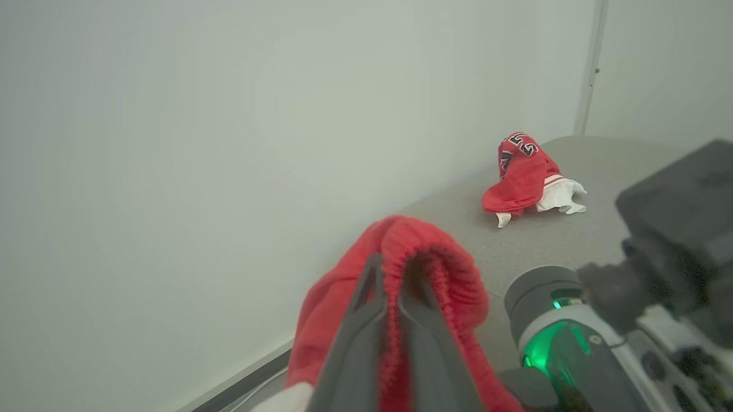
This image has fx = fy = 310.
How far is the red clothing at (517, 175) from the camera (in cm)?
51.8
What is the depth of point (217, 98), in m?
0.49
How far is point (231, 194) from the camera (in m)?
0.56
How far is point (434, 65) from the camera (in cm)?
77.9
